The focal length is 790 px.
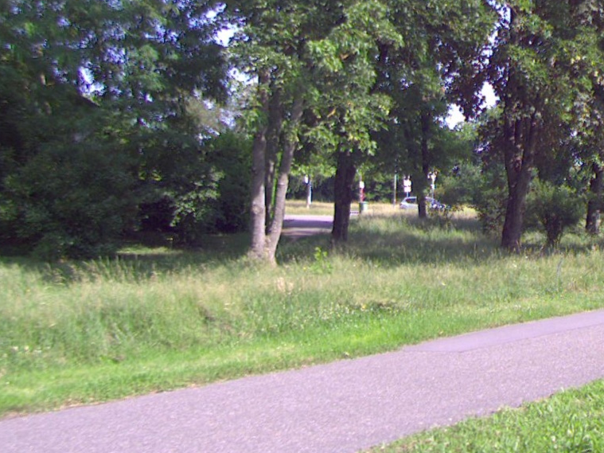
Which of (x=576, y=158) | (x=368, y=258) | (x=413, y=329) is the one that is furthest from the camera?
(x=576, y=158)

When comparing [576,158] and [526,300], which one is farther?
[576,158]

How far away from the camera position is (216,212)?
2093cm

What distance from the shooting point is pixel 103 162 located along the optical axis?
57.2 feet

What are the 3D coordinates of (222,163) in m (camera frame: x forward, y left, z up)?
(23.65, 2.23, 1.78)

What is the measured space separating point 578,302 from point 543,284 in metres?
1.39

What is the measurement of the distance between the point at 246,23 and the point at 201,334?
462 cm

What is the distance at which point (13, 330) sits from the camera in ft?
24.7

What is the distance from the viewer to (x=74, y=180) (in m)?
17.4

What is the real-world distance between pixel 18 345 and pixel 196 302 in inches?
85.1

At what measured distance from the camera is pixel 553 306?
10.3m

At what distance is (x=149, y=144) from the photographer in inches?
827

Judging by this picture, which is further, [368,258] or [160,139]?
[160,139]

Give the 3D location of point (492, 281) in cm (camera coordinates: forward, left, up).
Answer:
(1262, -311, -87)

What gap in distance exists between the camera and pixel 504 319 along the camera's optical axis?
31.2 feet

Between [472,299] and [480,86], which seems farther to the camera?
[480,86]

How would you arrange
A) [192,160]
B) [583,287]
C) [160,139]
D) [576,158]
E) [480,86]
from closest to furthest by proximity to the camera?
[583,287] → [480,86] → [160,139] → [192,160] → [576,158]

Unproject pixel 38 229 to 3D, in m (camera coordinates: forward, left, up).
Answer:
(17.28, 5.29, -0.05)

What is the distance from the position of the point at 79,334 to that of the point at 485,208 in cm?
1840

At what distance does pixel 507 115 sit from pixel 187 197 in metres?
8.16

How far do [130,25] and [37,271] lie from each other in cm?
1003

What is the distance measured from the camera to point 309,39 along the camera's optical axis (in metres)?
9.26

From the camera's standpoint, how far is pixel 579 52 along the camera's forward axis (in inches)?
471
